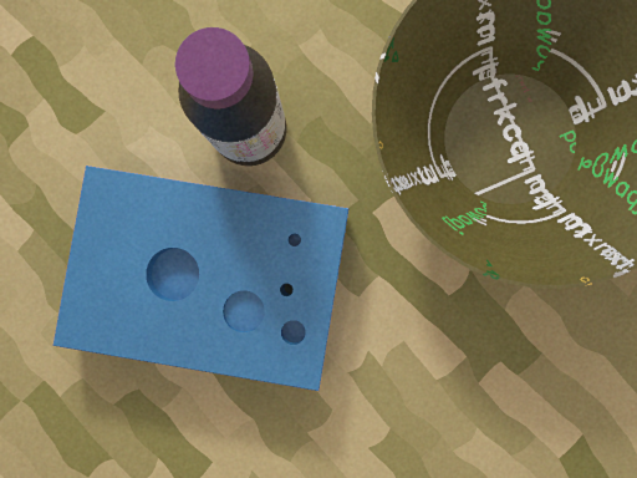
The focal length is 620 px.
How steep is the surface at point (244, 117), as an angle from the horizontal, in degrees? 68°
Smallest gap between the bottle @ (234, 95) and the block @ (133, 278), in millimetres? 18 millimeters
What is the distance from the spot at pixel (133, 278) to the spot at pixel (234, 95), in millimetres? 127 millimeters
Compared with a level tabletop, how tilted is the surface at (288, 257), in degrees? 0°
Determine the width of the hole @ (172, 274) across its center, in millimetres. 28 millimeters
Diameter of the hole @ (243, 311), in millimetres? 22 millimeters
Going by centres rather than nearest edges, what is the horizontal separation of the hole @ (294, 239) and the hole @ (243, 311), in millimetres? 46 millimeters
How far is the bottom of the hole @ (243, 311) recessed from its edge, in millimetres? 5 millimeters
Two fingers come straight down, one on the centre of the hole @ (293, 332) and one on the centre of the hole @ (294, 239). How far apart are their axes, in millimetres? 49 millimeters
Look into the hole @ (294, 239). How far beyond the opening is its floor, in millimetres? 8 millimeters
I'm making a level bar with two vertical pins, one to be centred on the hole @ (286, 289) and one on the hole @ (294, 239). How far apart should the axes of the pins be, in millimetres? 27 millimeters
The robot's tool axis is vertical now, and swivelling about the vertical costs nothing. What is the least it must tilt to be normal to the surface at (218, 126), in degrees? 68°
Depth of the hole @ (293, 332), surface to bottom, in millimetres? 9 millimeters
